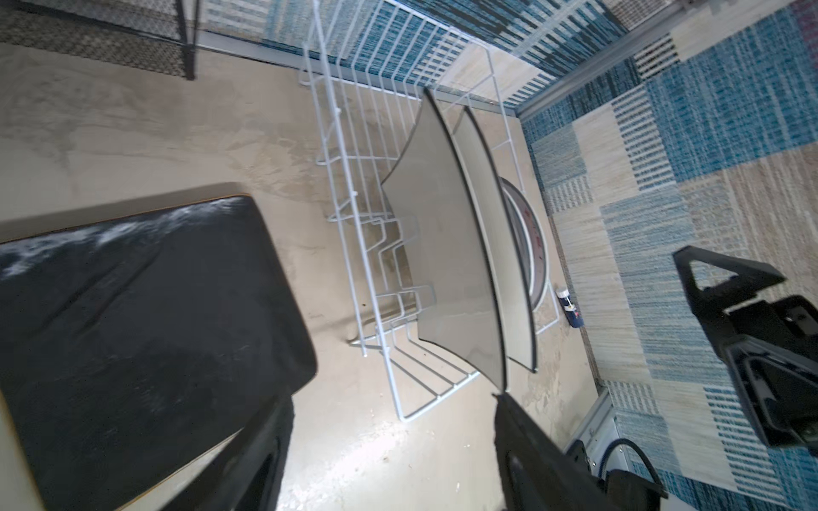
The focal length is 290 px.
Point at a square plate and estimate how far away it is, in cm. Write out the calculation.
Position in the image: (132, 318)
Edges: (101, 221), (192, 460)
Span in the image = sqrt((192 - 101)**2 + (460 - 221)**2) = 256 px
True span ~ 20.5 cm
Distance from the camera = focal length * true span / span in the image = 290 * 20.5 / 256 = 23.2 cm
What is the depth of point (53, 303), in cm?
21.7
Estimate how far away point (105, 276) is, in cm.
23.7
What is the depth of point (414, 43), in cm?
47.7
